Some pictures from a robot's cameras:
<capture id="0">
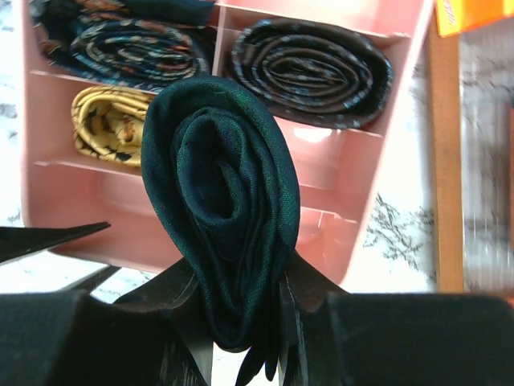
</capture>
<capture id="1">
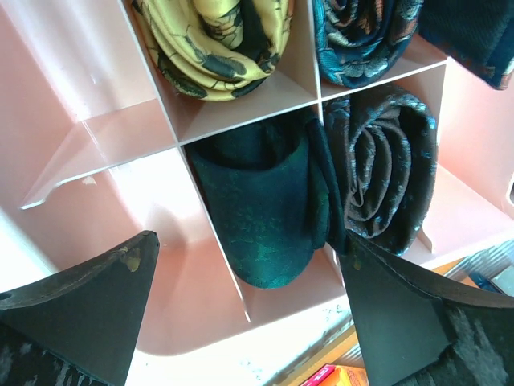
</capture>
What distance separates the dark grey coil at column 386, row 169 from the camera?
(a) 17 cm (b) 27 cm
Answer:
(a) 17 cm
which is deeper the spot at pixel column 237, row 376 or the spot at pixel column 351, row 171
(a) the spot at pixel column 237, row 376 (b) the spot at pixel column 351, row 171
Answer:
(a) the spot at pixel column 237, row 376
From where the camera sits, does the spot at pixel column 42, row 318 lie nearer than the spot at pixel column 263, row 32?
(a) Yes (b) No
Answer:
(a) Yes
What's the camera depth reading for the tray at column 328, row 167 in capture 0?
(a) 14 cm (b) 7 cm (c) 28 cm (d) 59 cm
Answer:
(c) 28 cm
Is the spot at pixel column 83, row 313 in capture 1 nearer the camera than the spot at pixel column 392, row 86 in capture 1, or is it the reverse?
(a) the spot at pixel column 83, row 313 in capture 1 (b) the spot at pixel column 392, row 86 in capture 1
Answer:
(a) the spot at pixel column 83, row 313 in capture 1
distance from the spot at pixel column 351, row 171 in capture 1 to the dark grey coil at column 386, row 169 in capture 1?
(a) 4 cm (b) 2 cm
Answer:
(a) 4 cm
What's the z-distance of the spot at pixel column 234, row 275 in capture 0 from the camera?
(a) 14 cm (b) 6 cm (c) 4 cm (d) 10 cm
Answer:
(d) 10 cm
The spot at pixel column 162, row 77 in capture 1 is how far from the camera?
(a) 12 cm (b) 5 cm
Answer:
(a) 12 cm
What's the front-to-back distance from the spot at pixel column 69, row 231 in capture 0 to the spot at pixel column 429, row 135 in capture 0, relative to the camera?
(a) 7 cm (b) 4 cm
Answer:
(a) 7 cm
